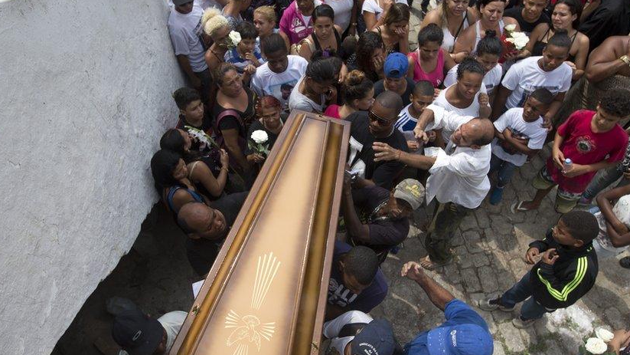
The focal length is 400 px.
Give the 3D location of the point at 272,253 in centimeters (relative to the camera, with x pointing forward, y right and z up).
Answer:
(220, -23, -42)

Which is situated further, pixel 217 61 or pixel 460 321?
pixel 217 61

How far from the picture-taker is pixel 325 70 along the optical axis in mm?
3670

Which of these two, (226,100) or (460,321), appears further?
(226,100)

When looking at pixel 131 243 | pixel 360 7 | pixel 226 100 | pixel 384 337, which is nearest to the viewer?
pixel 384 337

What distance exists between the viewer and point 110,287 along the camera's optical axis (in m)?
4.18

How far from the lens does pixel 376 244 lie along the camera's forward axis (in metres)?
3.33

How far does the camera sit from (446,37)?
479cm

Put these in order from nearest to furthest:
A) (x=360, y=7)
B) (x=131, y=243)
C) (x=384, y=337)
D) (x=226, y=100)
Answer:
(x=384, y=337) < (x=131, y=243) < (x=226, y=100) < (x=360, y=7)

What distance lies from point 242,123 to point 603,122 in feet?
11.4

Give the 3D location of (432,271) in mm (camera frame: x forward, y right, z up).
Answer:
(4372, 1288, -1036)

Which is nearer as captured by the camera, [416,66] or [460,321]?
[460,321]

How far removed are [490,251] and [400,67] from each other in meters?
2.37

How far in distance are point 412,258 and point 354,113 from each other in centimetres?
188

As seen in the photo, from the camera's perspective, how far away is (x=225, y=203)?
3.35 metres

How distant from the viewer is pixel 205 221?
2.97 m

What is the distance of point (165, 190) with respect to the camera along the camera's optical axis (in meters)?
3.50

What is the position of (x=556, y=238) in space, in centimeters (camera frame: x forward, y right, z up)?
(316, 192, -49)

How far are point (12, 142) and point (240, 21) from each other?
9.88 feet

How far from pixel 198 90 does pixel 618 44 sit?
189 inches

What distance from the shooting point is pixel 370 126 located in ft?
11.4

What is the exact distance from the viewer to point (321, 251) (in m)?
2.25

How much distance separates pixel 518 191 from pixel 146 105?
4556mm
